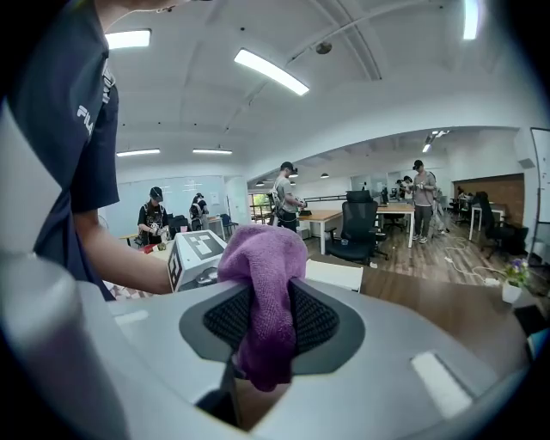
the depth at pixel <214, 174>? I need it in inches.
Roughly 184.9 in.
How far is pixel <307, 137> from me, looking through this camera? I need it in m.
Roughly 3.047 m.
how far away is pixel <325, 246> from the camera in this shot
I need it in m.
Looks like 2.077 m.
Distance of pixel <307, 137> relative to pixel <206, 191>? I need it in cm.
391.0 cm or so.
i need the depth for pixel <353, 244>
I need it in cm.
Maybe 155.4 cm.
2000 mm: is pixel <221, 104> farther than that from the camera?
Yes.
